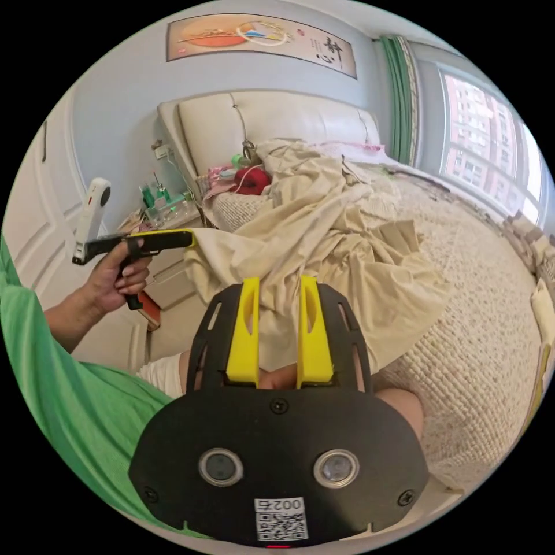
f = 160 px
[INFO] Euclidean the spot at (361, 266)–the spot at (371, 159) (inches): 59.6
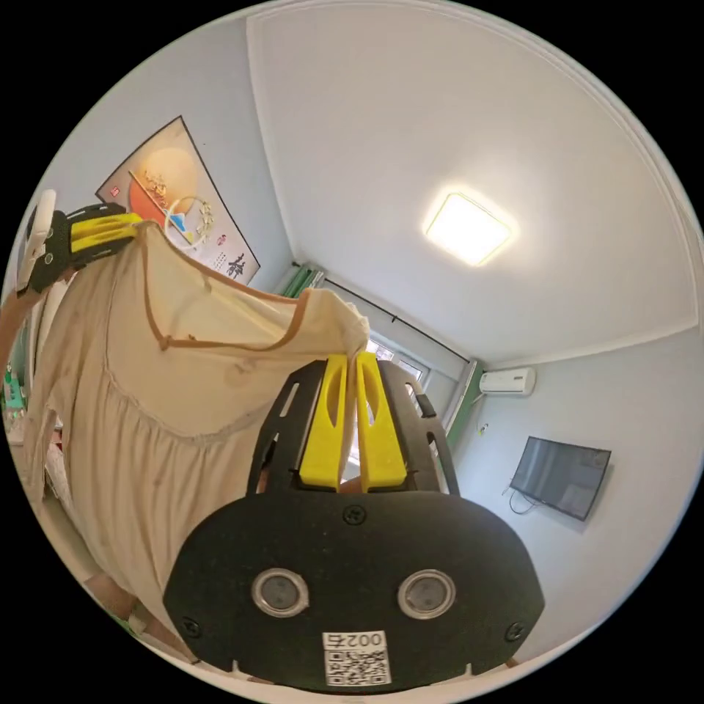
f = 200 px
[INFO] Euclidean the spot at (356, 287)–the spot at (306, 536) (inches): 125.7
